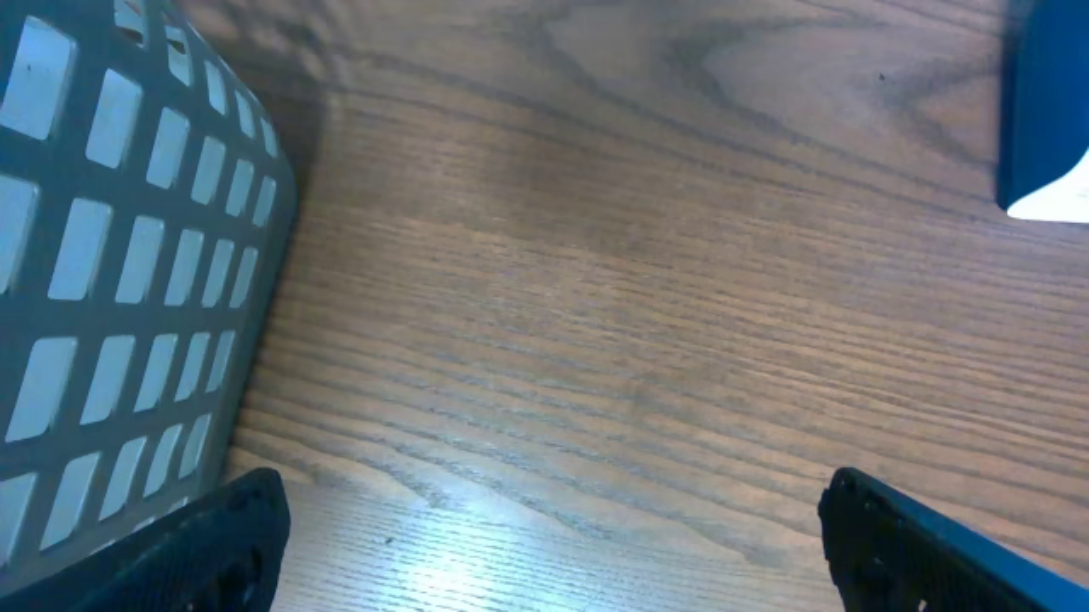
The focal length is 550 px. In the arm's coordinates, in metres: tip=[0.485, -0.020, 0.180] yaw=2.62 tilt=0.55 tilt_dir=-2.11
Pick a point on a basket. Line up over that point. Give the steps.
Basket: pixel (102, 254)
Spot straight below the gripper: (543, 406)
Gap right in the picture ~ -0.122 m
Gap up in the picture ~ 0.051 m
Picture right, in the arm's axes = (cos(yaw), sin(yaw)) = (cos(2.62), sin(2.62)) = (-0.867, 0.498)
Picture up, in the arm's axes = (-sin(yaw), cos(yaw)) = (-0.498, -0.867)
Move = gap right * picture right + gap up * picture up = -0.122 * (-0.867, 0.498) + 0.051 * (-0.498, -0.867) = (0.080, -0.105) m
New position = tip + move = (0.485, -0.020) + (0.080, -0.105) = (0.565, -0.125) m
Length of the move = sqrt(0.080**2 + (-0.105)**2) = 0.132 m
Already lined up (within 0.02 m)? 0.132 >= 0.02, so no
